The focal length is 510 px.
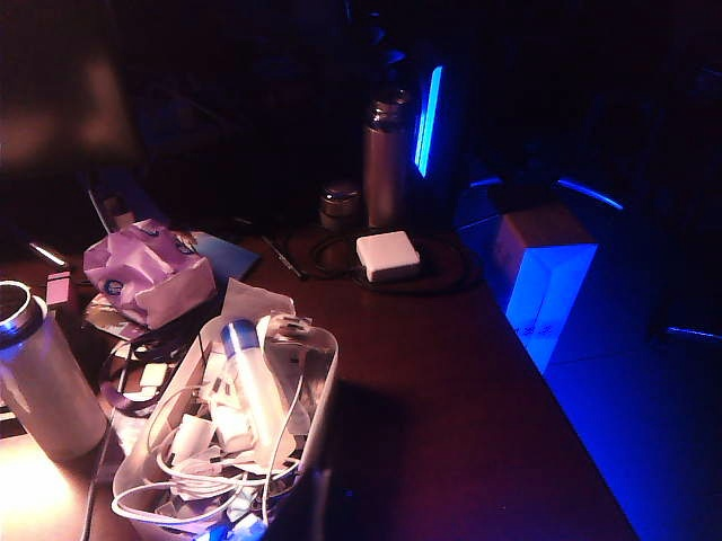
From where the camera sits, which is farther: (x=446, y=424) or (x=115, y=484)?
(x=446, y=424)

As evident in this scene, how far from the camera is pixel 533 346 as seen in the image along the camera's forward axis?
3.021 feet

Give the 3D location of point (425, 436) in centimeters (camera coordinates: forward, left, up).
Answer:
(56.2, -6.1, -18.1)

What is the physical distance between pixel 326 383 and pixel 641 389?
1.306 m

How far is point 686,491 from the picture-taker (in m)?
1.267

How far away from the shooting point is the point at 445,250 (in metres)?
0.805

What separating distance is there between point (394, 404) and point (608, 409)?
108.3 centimetres

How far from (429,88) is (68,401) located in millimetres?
817

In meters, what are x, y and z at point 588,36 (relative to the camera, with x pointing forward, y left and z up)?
(1.884, -0.796, 0.862)

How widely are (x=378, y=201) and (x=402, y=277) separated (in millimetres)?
135

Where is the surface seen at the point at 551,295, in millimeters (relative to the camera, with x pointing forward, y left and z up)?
(839, -295, -39)

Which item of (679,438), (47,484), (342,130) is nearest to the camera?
(47,484)

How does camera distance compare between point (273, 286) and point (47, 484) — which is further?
point (273, 286)

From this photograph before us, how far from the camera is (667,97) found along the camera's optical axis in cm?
182.1

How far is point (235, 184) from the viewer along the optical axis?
3.002 ft

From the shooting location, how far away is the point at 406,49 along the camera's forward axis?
1047 millimetres

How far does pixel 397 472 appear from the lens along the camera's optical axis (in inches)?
20.89

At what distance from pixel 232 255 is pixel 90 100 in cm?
27.0

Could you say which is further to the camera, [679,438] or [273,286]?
[679,438]

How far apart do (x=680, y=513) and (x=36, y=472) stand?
1346 millimetres

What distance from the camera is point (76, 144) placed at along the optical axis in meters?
0.698

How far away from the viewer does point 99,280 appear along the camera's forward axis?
25.60 inches

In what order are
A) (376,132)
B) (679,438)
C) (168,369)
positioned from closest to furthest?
(168,369) < (376,132) < (679,438)
